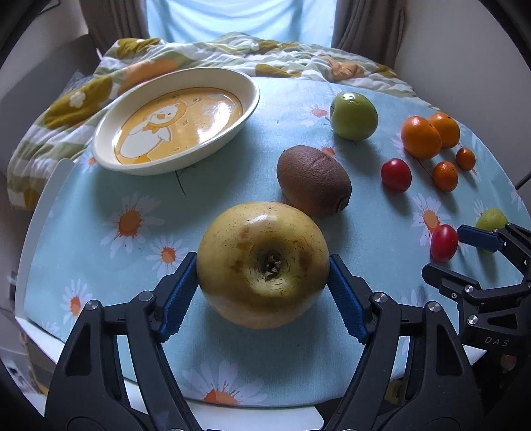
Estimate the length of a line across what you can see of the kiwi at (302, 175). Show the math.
True size ~ 6.2 cm
Opposite edges: (278, 160), (347, 204)
Size in the image = sqrt((347 - 278)**2 + (204 - 160)**2) = 82 px
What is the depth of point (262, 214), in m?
0.09
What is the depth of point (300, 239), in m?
0.09
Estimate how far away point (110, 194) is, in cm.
16.5
